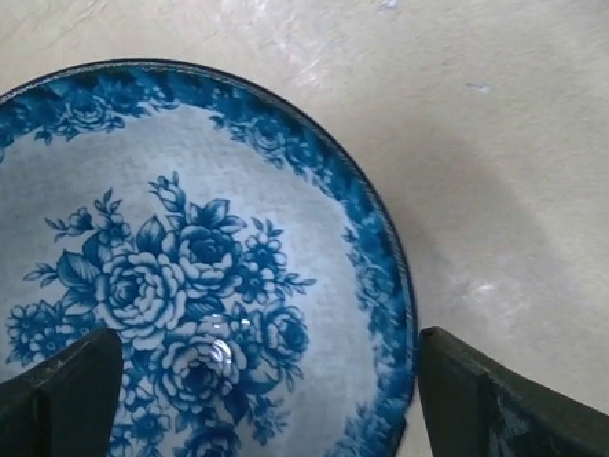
Quick one: fingertip distance to the round blue-patterned bowl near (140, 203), in inches? Tell me briefly.

Looks like 1.8 inches.

